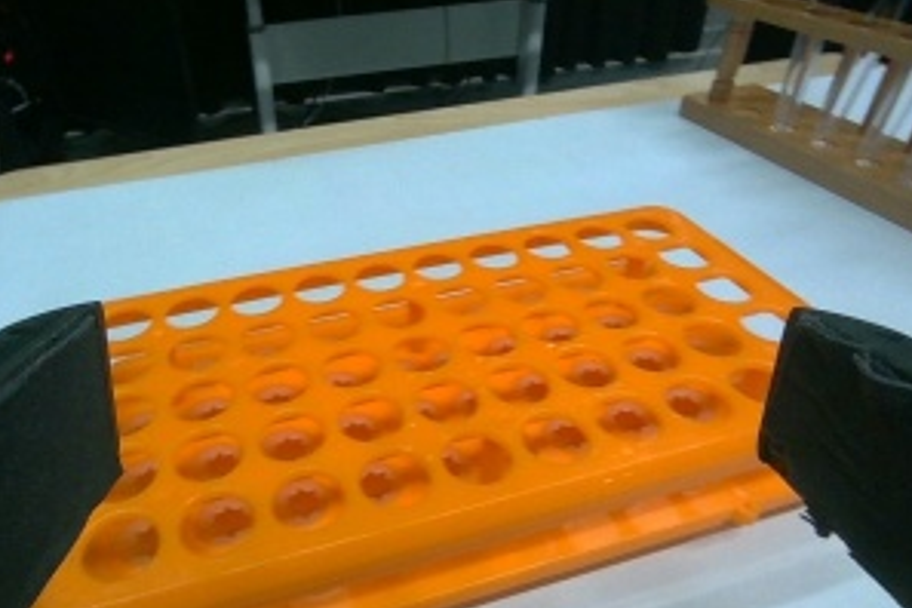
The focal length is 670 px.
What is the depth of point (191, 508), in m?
0.167
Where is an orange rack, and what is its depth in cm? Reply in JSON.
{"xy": [431, 422], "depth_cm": 18.8}
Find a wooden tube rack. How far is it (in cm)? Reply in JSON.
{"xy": [735, 112], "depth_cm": 45.9}
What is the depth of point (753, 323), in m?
0.232
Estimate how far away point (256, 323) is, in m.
0.227
